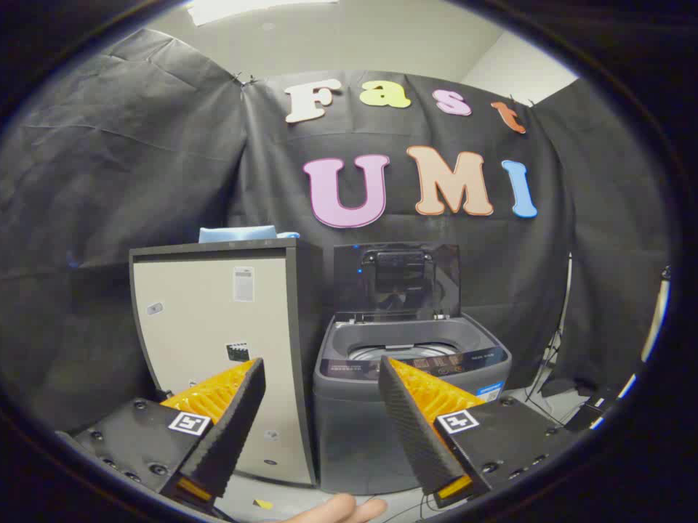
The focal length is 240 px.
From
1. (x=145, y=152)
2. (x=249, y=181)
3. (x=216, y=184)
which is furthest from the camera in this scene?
(x=249, y=181)

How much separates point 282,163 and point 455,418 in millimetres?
970

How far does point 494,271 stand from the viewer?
2.583ft

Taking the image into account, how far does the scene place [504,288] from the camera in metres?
0.786

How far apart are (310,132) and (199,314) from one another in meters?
0.869

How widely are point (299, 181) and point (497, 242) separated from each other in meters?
0.796

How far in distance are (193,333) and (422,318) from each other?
547 mm

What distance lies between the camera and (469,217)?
783 mm

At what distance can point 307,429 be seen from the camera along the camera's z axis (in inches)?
13.14

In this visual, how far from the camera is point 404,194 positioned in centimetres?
79.3

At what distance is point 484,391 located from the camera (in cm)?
31.6

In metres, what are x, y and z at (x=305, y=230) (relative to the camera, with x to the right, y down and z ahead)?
(-0.153, -0.128, 0.837)

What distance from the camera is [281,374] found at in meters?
0.336

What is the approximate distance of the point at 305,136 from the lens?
829 millimetres

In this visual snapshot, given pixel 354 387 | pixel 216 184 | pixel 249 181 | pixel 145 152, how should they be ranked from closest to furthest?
1. pixel 354 387
2. pixel 145 152
3. pixel 216 184
4. pixel 249 181

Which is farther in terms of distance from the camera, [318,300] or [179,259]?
[318,300]

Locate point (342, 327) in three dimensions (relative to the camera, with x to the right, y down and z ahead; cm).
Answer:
(-1.5, 18.6, 56.9)

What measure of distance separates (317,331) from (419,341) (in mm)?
280

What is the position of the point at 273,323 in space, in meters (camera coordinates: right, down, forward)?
(-0.113, 0.107, 0.333)

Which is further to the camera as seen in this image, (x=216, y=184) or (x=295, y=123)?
(x=295, y=123)

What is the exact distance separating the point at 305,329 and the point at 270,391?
0.147 metres

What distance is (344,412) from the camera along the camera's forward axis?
32.4 cm

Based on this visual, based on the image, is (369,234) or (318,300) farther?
(369,234)
